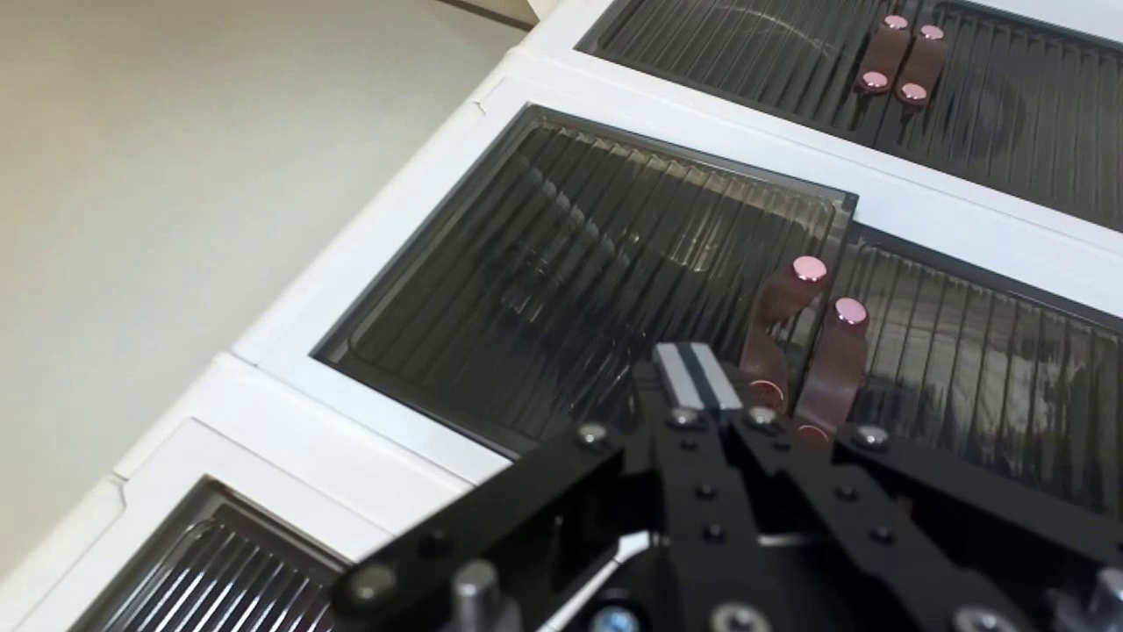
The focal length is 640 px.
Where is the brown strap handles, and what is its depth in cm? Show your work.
Location: (828, 377)
Edge pixels: (811, 361), (861, 376)
Span in pixels = √((861 − 811)² + (376 − 361)²) = 52 px
Physical span ≈ 2.1 cm
Depth = focal length × physical span ÷ span in pixels = 640 × 2.1 ÷ 52 = 25.8 cm
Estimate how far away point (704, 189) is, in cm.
35.7
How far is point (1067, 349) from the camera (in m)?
0.312
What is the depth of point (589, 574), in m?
0.118
